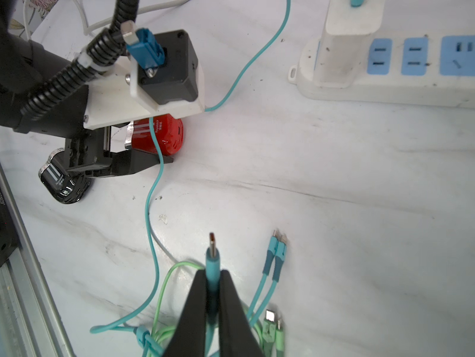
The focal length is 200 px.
(1) Does the end effector have to travel left to line up with the white power strip near (431, 88)?
(A) Yes
(B) No
Solution: (B)
(2) Along the tool's pointing axis, how far past the tip is the white power strip near (431, 88)?
(A) 18 cm
(B) 11 cm
(C) 6 cm
Solution: (B)
(3) Please tell me how far I should go up or down in the gripper frame to center on the white power strip near (431, 88).
(A) up 7 cm
(B) down 7 cm
Solution: (A)
